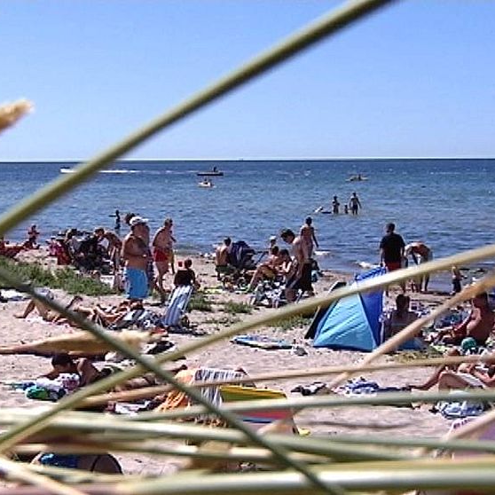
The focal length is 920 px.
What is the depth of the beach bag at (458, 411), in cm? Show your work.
Edges: (435, 409), (490, 406)
Real span ≈ 38.9 cm
Span in pixels = √((490 - 435)² + (409 - 406)²) = 55 px
Distance = focal length × real span / span in pixels = 920 × 38.9 / 55 = 650.7 cm
